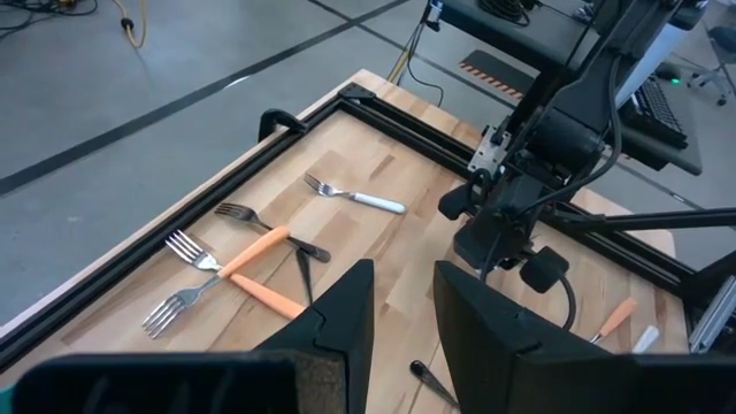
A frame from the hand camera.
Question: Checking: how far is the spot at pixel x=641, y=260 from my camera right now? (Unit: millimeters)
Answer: 665 mm

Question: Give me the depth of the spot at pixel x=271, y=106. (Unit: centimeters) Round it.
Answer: 206 cm

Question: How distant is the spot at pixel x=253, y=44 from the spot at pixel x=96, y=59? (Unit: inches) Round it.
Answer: 35 in

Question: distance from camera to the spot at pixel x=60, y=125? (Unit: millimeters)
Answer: 1610 mm

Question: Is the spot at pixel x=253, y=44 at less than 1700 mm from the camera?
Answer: No

